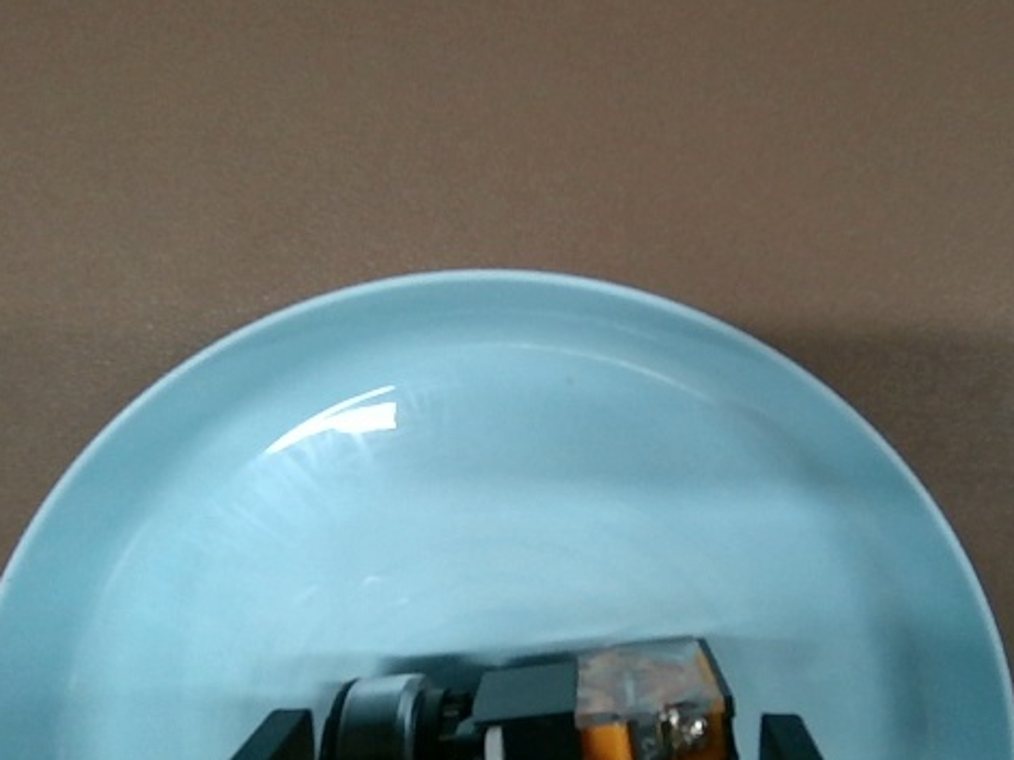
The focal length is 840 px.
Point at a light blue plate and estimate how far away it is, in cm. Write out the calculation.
Location: (483, 463)
Edges: (8, 571), (972, 575)
Apparent size = sqrt((972 - 8)**2 + (575 - 571)**2) = 964 px
Physical size ~ 16.5 cm
Distance from the camera = focal length * physical size / apparent size = 840 * 16.5 / 964 = 14.4 cm
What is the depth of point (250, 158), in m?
0.156
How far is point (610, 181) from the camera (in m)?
0.157
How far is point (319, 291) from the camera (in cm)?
15.8
